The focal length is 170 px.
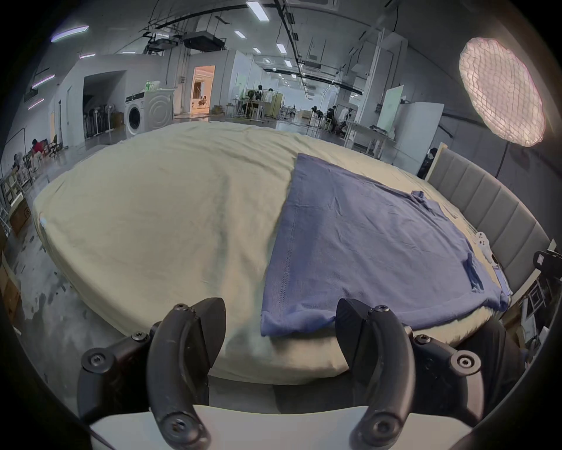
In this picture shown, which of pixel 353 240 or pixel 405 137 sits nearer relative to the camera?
pixel 353 240

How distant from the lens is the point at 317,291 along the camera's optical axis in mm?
154

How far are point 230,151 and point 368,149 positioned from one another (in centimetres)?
508.0

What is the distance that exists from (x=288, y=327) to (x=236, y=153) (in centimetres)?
43.0

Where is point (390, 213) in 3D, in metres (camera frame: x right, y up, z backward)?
(0.254, 0.029, -0.335)

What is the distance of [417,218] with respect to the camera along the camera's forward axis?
367mm

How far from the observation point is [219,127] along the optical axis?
0.751m

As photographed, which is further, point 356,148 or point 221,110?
point 221,110

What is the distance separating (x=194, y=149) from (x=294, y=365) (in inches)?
20.49

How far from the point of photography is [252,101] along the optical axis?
16.862ft

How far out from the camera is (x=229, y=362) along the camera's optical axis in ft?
0.301

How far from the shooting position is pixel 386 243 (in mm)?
242

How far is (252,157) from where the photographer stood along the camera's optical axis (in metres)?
0.410

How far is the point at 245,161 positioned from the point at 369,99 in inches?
254.87

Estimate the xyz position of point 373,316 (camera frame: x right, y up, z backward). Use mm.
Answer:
(49, -48, -72)

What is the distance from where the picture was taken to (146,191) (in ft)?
0.750

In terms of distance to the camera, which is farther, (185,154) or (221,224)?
(185,154)

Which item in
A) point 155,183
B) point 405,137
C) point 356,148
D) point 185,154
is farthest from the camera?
point 356,148

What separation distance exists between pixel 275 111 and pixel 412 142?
5.747 m

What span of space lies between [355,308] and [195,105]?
28.412 ft

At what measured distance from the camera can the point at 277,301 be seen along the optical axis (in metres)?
0.138

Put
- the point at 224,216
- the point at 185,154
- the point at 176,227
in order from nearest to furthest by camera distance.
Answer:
1. the point at 176,227
2. the point at 224,216
3. the point at 185,154

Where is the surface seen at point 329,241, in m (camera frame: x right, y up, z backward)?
(0.063, -0.021, -0.212)
